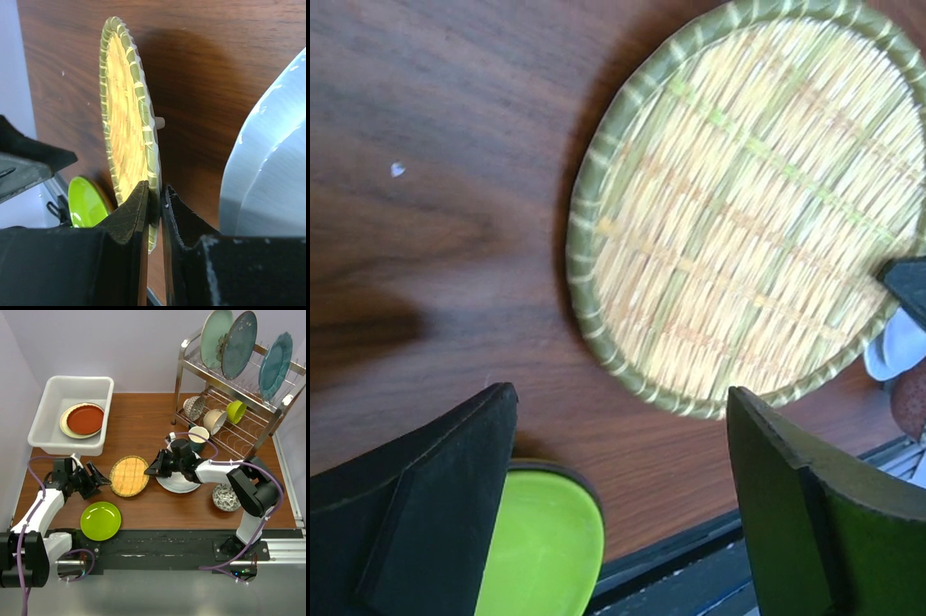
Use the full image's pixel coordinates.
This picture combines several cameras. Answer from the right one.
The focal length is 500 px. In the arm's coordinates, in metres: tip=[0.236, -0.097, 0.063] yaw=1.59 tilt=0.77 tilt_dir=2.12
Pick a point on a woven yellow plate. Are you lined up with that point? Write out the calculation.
Woven yellow plate: pixel (756, 204)
Spot straight below the gripper: (528, 325)
Gap right in the image ≈ 0.089 m
Gap up in the image ≈ 0.037 m
Image right, in the arm's axes = (cos(yaw), sin(yaw)) = (cos(1.59), sin(1.59)) = (-0.019, 1.000)
Image up, in the arm's axes = (-sin(yaw), cos(yaw)) = (-1.000, -0.019)
Move = gap right × image right + gap up × image up = 0.089 × (-0.019, 1.000) + 0.037 × (-1.000, -0.019) = (-0.039, 0.088) m
Goal = tip + move = (0.236, -0.097) + (-0.039, 0.088) = (0.197, -0.009) m
Length of the move = √((-0.039)² + 0.088²) = 0.096 m
Lined up (within 0.02 m)? 0.096 ≥ 0.02, so no
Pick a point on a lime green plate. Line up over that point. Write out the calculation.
Lime green plate: pixel (536, 546)
Spot straight below the gripper: (528, 325)
Gap right in the image ≈ -0.013 m
Gap up in the image ≈ -0.104 m
Image right, in the arm's axes = (cos(yaw), sin(yaw)) = (cos(1.59), sin(1.59)) = (-0.019, 1.000)
Image up, in the arm's axes = (-sin(yaw), cos(yaw)) = (-1.000, -0.019)
Move = gap right × image right + gap up × image up = -0.013 × (-0.019, 1.000) + (-0.104) × (-1.000, -0.019) = (0.104, -0.011) m
Goal = tip + move = (0.236, -0.097) + (0.104, -0.011) = (0.340, -0.108) m
Length of the move = √(0.104² + (-0.011)²) = 0.105 m
Already lined up (within 0.02 m)? 0.105 ≥ 0.02, so no
